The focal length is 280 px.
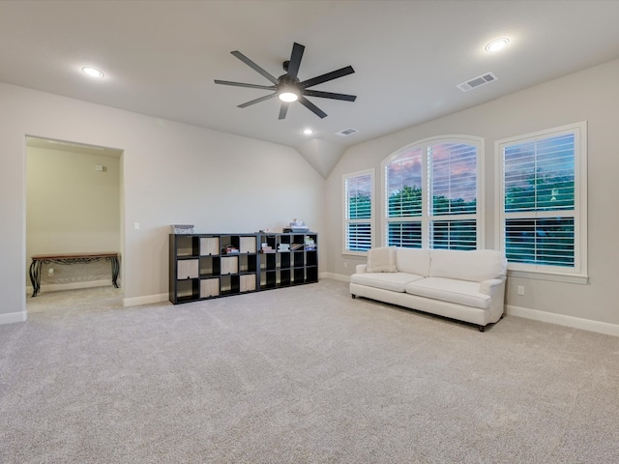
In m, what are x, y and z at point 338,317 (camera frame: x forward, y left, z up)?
(3.77, -0.38, -1.14)

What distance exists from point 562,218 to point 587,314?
1.15m

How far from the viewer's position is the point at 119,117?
14.3ft

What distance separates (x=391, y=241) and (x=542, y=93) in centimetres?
305

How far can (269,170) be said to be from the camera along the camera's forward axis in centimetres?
600

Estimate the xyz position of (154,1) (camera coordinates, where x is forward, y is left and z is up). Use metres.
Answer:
(2.29, 1.25, 1.86)

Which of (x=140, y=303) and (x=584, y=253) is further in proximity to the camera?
(x=140, y=303)

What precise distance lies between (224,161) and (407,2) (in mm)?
3955

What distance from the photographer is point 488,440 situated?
159cm

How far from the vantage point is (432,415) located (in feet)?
5.96

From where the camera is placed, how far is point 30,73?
335 centimetres

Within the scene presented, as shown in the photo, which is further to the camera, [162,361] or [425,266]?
[425,266]

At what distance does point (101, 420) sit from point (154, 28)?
3.16 meters

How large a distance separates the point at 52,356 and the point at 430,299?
4.14 meters

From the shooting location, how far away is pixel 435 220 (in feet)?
15.7

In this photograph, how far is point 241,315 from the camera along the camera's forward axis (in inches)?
153

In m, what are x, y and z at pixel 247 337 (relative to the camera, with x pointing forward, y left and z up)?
(3.10, 0.68, -1.16)

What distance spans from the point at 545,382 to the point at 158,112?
5.68 m

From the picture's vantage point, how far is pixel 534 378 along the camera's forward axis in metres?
2.25

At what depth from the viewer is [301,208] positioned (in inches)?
256

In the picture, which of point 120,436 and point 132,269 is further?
point 132,269

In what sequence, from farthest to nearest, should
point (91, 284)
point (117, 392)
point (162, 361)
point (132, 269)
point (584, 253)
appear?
point (91, 284), point (132, 269), point (584, 253), point (162, 361), point (117, 392)

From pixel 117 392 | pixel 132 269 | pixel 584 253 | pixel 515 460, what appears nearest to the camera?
pixel 515 460
